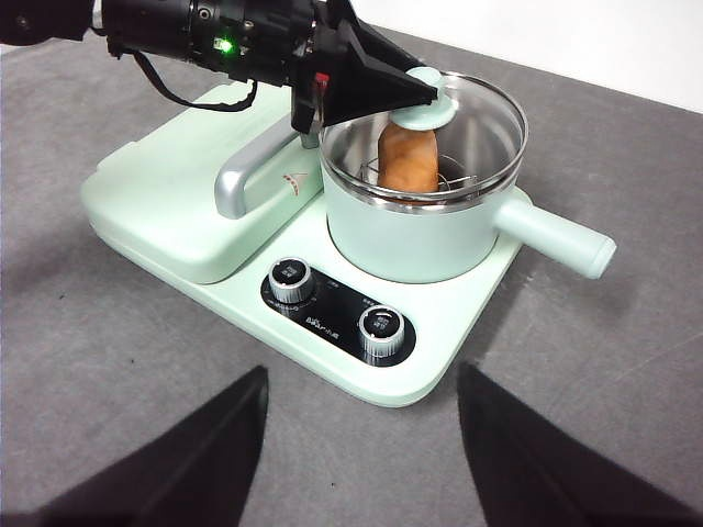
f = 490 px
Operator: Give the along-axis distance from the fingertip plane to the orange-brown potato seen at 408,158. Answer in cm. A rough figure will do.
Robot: It's 27 cm.
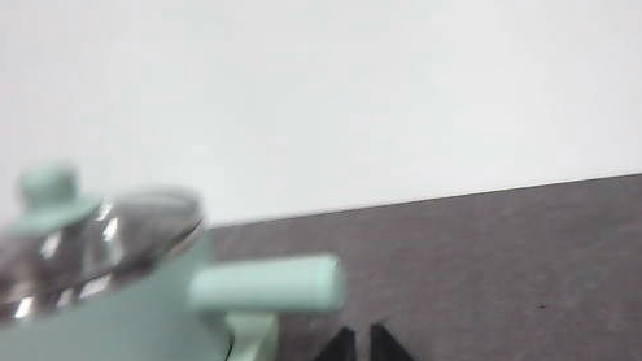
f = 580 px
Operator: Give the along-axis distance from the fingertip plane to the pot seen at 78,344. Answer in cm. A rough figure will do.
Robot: It's 14 cm.
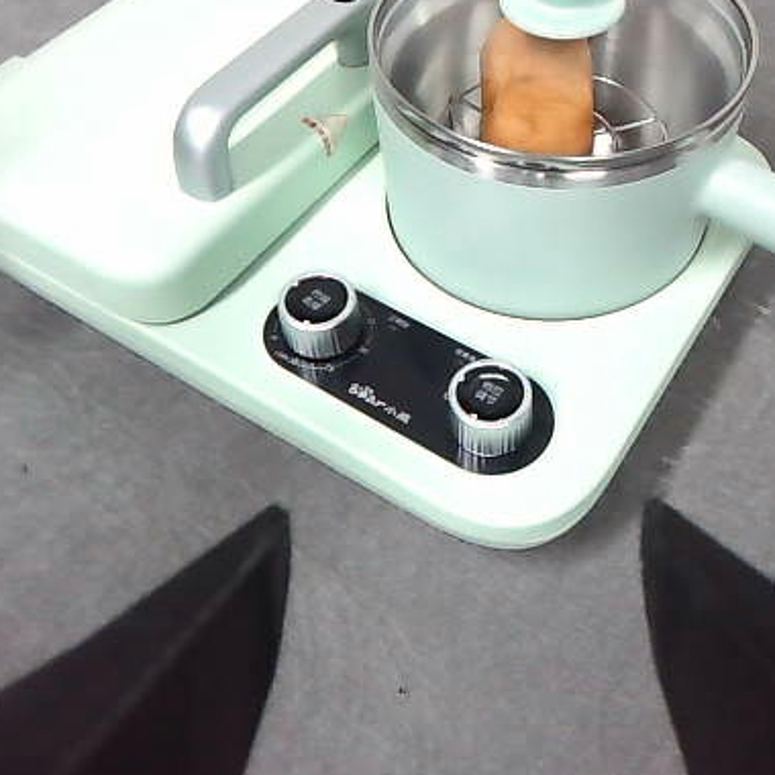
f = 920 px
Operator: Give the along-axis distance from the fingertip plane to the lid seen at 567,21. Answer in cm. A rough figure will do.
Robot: It's 26 cm.
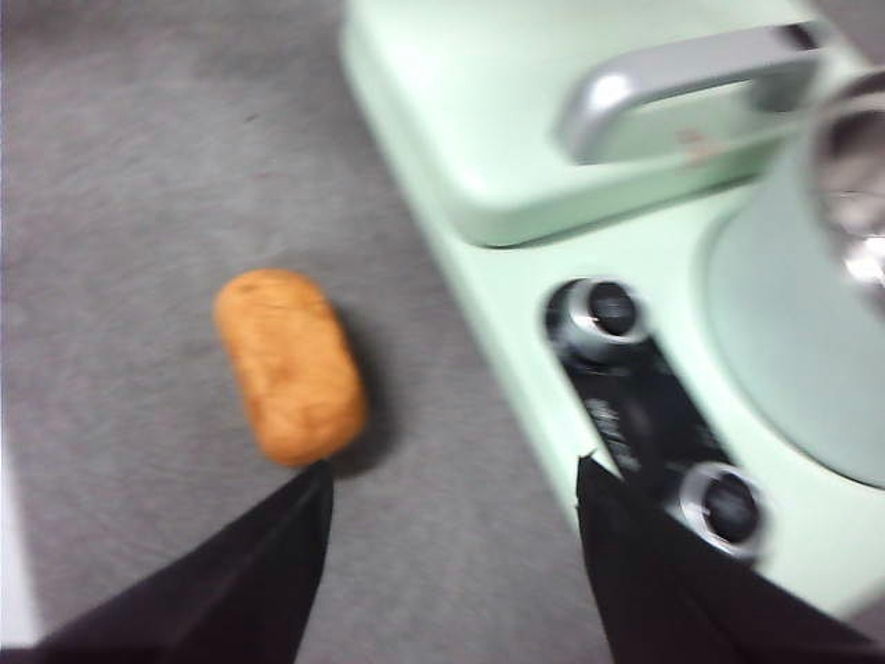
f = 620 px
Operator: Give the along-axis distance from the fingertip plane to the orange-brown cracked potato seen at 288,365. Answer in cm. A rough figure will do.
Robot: It's 13 cm.
